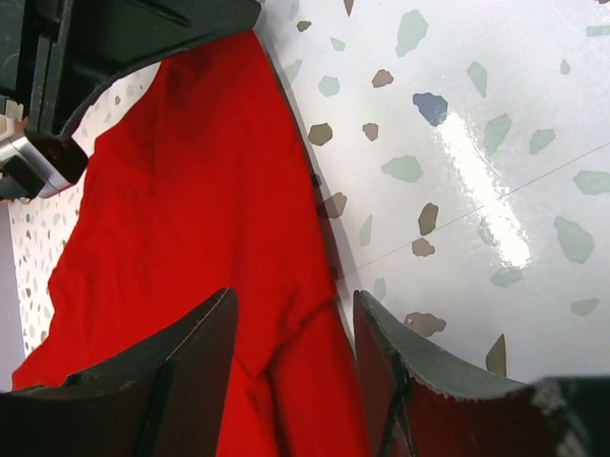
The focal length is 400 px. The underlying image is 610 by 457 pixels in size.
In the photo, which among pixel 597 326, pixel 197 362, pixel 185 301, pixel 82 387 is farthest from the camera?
pixel 185 301

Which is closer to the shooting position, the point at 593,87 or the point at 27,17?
the point at 593,87

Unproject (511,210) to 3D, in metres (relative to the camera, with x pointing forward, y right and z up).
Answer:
(0.146, 0.078, 0.007)

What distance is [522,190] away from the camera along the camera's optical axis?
144 mm

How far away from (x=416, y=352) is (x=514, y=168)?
0.311 feet

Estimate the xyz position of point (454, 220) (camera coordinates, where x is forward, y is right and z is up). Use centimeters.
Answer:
(16.0, 6.1, 0.3)

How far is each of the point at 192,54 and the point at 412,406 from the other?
0.258 metres

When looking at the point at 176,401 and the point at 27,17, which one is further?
the point at 27,17

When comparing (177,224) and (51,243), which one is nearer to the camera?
(177,224)

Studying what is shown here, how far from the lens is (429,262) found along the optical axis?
166mm

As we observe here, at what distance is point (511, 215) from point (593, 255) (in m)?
0.029

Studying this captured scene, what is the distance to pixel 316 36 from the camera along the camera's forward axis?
21.2cm

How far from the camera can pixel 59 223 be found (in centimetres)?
44.8

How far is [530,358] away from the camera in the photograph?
14.0 centimetres

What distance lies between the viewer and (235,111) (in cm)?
23.8

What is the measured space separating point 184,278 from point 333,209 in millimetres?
134

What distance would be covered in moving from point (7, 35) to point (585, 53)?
0.231 m

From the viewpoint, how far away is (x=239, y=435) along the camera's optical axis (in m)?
0.223

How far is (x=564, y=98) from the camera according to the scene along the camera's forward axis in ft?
0.445

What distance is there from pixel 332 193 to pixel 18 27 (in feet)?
0.514

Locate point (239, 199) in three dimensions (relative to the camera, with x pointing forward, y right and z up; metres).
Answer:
(0.236, -0.039, 0.017)

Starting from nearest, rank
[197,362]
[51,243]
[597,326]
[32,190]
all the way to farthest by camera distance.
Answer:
[197,362] < [597,326] < [32,190] < [51,243]

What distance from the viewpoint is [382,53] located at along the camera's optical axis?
0.606ft
